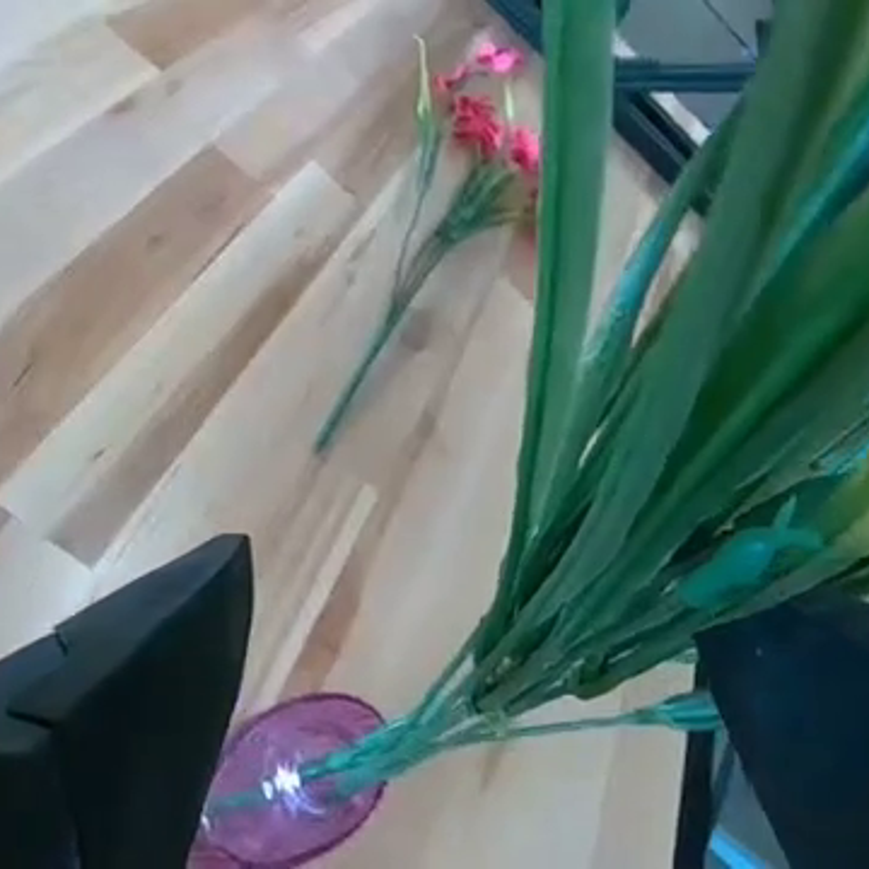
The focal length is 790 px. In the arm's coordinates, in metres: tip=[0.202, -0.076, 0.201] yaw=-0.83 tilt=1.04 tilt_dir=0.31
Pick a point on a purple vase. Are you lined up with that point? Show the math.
Purple vase: pixel (276, 833)
Where the gripper would land if lowered straight down: (71, 777)
Error right in the image ~ 0.049 m
Error up in the image ~ -0.019 m
Image right, in the arm's axes = (cos(yaw), sin(yaw)) = (cos(-0.83), sin(-0.83)) = (0.675, -0.738)
Image up, in the arm's axes = (-sin(yaw), cos(yaw)) = (0.738, 0.675)
Move = error right * image right + error up * image up = 0.049 * (0.675, -0.738) + (-0.019) * (0.738, 0.675) = (0.019, -0.049) m
New position = tip + move = (0.202, -0.076) + (0.019, -0.049) = (0.221, -0.125) m
Length of the move = sqrt(0.019**2 + (-0.049)**2) = 0.053 m
Lined up (within 0.02 m)? 0.053 >= 0.02, so no
